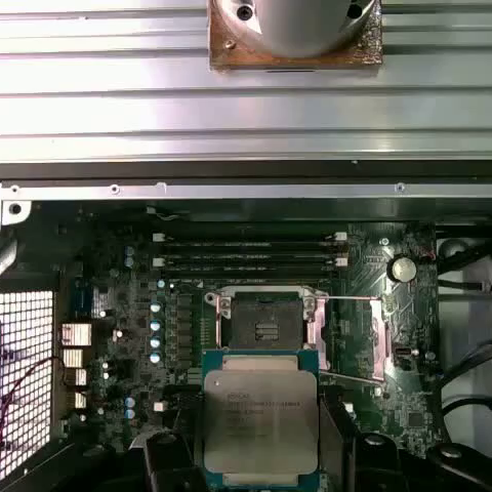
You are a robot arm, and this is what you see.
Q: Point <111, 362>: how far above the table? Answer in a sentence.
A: Point <111, 362> is 2.0 cm above the table.
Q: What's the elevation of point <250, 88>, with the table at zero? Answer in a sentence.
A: Relative to the table, the height of point <250, 88> is 0.0 cm.
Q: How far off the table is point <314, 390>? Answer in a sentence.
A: Point <314, 390> is 20.2 cm above the table.
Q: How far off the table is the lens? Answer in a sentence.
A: The lens's height over the table is 35.8 cm.
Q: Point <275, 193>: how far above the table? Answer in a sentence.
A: Point <275, 193> is 16.6 cm above the table.
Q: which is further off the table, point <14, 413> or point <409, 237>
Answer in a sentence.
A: The one that's higher is point <14, 413>.
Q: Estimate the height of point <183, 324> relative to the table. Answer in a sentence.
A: Relative to the table, the height of point <183, 324> is 2.2 cm.
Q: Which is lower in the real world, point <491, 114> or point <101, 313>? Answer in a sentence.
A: The one that's lower is point <491, 114>.
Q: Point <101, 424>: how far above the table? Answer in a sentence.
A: Relative to the table, the height of point <101, 424> is 1.5 cm.
